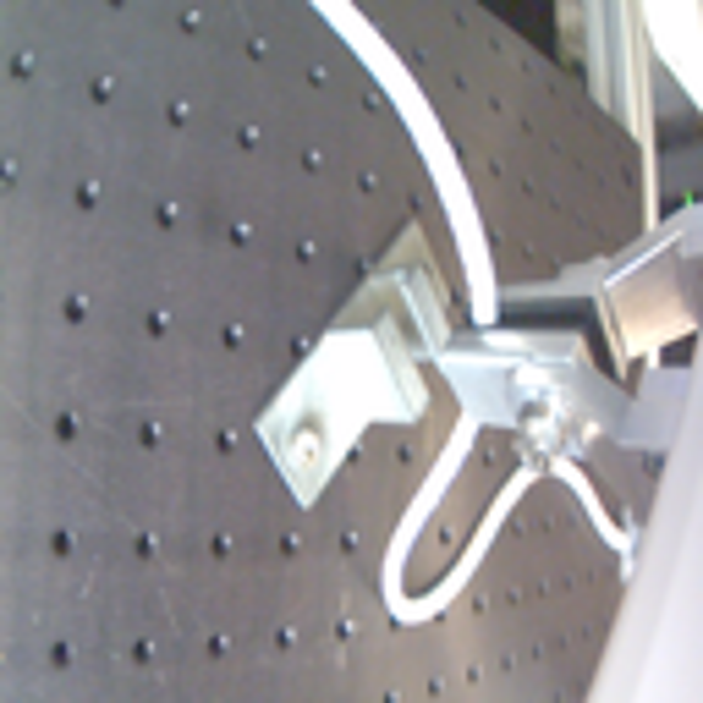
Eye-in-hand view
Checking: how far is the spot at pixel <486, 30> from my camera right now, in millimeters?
About 258 mm

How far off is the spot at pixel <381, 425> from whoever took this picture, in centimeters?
About 21.3 cm

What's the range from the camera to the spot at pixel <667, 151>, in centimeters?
About 156.2 cm

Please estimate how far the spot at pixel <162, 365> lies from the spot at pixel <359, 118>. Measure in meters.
About 0.102 m

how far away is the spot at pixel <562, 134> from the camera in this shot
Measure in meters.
About 0.295 m

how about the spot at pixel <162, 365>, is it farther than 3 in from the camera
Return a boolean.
True

